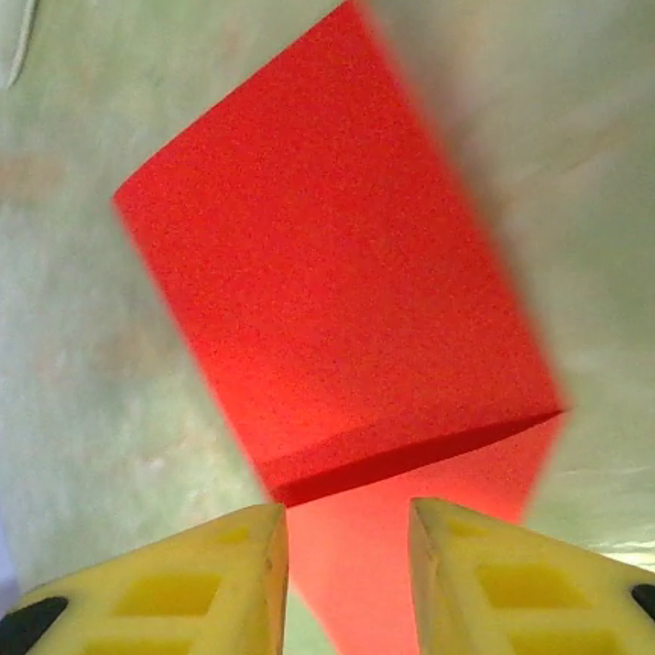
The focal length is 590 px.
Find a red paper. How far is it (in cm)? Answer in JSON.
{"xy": [333, 283], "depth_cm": 15.2}
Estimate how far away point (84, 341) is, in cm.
33.3
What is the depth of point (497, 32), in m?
0.127
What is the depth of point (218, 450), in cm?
24.1
